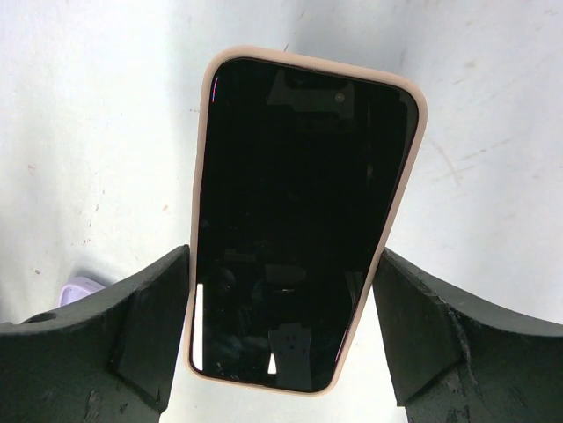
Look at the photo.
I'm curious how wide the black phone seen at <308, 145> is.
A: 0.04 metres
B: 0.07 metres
B

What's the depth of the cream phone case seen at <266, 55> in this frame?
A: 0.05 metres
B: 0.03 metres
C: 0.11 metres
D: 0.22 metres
C

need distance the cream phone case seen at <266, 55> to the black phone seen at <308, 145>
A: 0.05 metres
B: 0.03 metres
B

